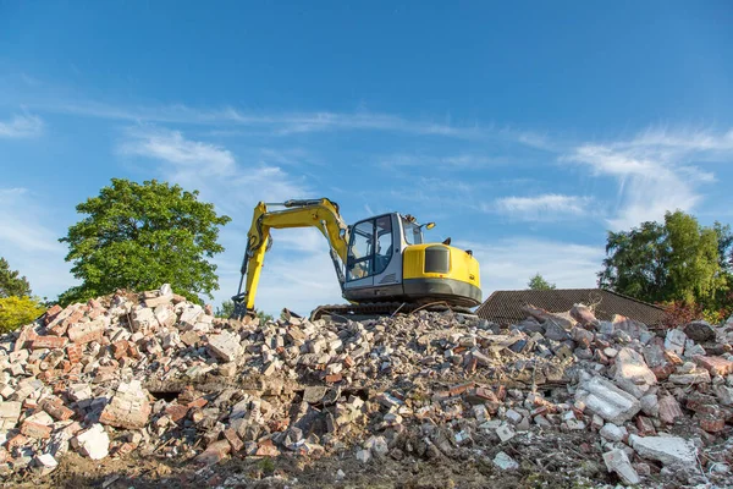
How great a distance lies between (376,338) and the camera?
8.98m

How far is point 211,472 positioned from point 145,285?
53.7ft

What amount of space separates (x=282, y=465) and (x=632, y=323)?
688 cm

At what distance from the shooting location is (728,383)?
23.2 feet

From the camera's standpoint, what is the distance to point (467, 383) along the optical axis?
709 centimetres

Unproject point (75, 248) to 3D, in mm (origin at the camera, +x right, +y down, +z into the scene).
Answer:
(-11388, 167, 20906)

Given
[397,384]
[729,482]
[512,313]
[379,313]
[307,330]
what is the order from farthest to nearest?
[512,313] → [379,313] → [307,330] → [397,384] → [729,482]

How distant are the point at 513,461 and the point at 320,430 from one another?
7.83ft

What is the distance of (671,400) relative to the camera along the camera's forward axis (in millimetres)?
6625

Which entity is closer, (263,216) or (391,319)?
(391,319)

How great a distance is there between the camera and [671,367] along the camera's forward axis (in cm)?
736

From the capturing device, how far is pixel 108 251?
2055cm

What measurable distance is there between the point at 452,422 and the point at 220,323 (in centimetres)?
571

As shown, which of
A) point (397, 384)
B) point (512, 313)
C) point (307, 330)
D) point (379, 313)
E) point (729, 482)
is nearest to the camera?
point (729, 482)

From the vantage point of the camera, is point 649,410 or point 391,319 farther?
point 391,319

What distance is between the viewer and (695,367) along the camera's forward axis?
291 inches

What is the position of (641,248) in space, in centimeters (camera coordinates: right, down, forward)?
(1679, 26, 3259)

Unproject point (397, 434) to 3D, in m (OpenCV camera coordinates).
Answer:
(0.36, 2.17, 6.10)

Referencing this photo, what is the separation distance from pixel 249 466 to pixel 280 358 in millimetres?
2852

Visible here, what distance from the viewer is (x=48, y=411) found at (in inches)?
292

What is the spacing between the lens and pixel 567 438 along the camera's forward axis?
593 centimetres

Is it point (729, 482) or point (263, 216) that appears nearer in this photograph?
point (729, 482)

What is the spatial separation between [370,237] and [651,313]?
18.0 meters
